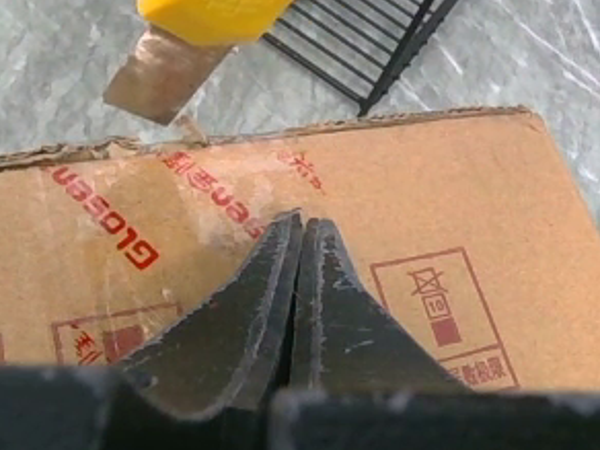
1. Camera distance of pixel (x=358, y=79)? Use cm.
50.7
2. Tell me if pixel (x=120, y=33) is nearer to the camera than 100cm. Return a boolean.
true
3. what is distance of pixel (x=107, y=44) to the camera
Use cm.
47.4
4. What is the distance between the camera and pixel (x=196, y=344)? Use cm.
8.9
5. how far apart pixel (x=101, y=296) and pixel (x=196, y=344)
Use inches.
2.2
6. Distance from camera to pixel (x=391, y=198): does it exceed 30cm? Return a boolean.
false
